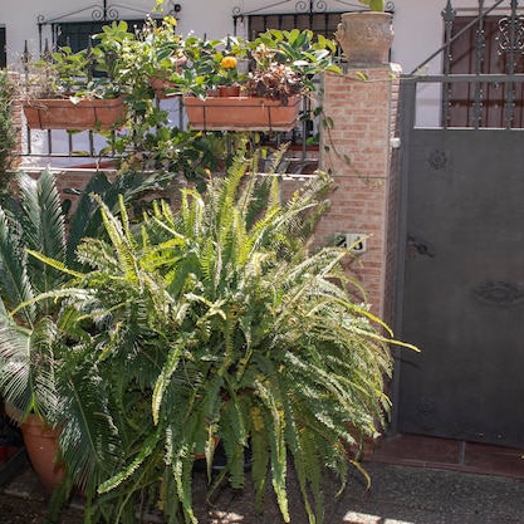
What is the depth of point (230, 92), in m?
5.742
